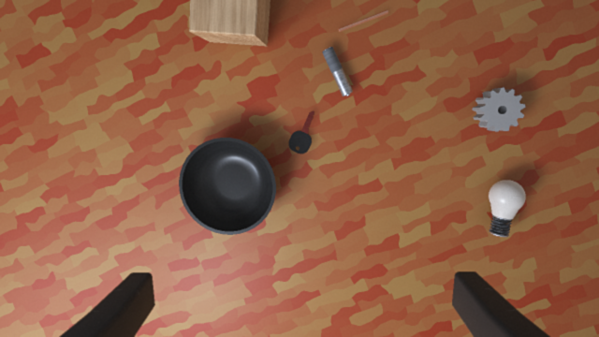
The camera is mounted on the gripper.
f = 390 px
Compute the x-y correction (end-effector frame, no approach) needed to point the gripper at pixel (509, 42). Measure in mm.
right: 181 mm and up: 87 mm
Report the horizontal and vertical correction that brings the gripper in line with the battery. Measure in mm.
right: 31 mm and up: 62 mm
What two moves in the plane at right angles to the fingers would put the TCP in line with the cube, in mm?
left: 56 mm and up: 100 mm
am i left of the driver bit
yes
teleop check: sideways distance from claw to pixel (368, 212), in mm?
right: 64 mm
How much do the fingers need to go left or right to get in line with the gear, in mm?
right: 173 mm
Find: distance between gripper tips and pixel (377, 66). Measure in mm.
about 286 mm
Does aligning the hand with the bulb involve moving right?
yes
